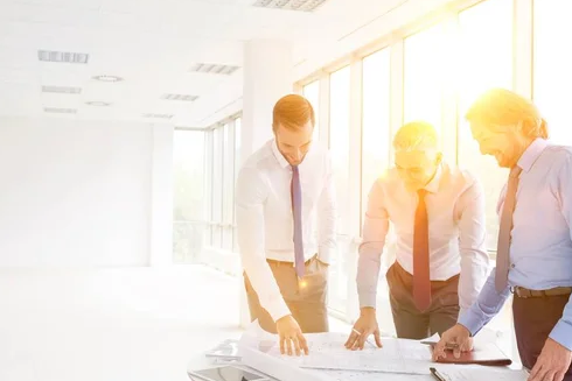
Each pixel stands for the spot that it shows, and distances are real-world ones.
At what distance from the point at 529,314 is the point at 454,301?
23.5 inches

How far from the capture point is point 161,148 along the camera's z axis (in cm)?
1450

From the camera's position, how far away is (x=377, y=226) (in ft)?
8.99

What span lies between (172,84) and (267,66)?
3.03 metres

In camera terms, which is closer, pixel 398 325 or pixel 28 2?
pixel 398 325

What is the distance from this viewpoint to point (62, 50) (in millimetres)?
7739

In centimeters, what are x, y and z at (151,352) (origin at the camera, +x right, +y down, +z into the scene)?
(-127, 152, 608)

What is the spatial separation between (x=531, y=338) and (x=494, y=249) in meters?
3.40

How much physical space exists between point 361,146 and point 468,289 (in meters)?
5.65

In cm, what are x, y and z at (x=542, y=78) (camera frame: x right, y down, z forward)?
(195, -85, 504)

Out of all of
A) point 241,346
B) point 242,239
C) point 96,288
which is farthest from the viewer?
point 96,288

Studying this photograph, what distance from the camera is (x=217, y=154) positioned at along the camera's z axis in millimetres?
14673

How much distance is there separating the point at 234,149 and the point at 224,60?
538cm

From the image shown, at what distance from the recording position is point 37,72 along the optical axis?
9.12 m

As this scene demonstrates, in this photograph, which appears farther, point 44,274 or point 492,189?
point 44,274

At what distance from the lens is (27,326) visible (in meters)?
7.20

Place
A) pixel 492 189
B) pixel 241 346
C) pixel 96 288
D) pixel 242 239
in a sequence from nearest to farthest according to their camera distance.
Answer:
pixel 241 346
pixel 242 239
pixel 492 189
pixel 96 288

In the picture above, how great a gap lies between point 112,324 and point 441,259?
5.55 metres

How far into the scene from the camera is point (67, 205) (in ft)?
45.7

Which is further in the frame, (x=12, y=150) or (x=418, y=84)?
(x=12, y=150)

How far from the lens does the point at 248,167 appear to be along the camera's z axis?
2.64 m

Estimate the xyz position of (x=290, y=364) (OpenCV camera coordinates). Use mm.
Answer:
(11, 476, 1783)

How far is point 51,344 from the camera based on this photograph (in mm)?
6331
